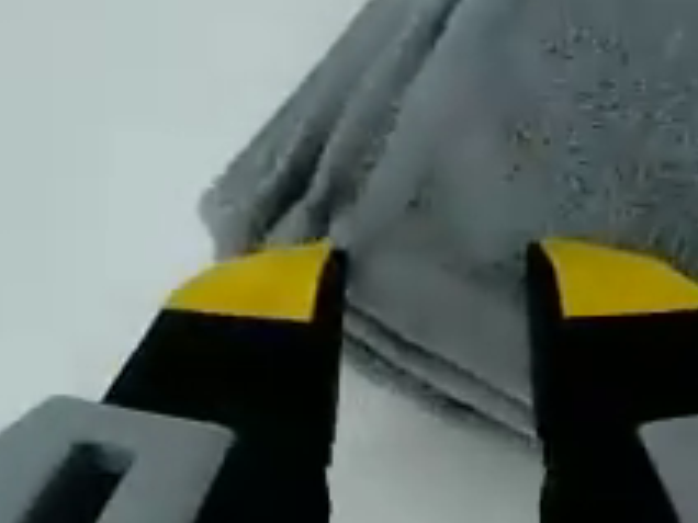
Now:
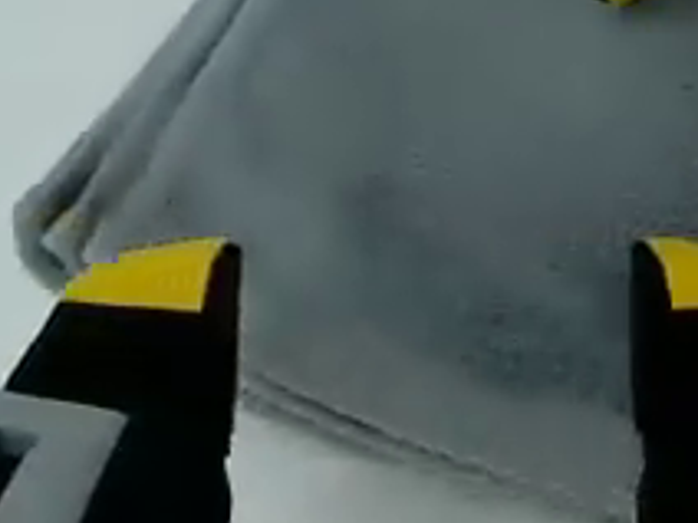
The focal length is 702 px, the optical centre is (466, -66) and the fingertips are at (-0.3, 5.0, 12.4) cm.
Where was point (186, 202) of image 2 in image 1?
[438, 182]
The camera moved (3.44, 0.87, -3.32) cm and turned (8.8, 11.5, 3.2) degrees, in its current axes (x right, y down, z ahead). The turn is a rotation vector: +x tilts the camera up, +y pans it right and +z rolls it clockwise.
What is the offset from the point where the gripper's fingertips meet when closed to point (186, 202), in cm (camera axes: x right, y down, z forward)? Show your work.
In image 1: (438, 182)
Lens distortion: too large to triangulate
Depth: about 15.1 cm
Right of the camera: about -6.8 cm
Down from the camera: about 6.5 cm
Offset = (right, down, depth) - fingertips = (-6.8, 6.5, 15.1) - (-0.3, 5.0, 12.4) = (-6.5, 1.5, 2.7) cm
Is that point where the fingertips would close? no
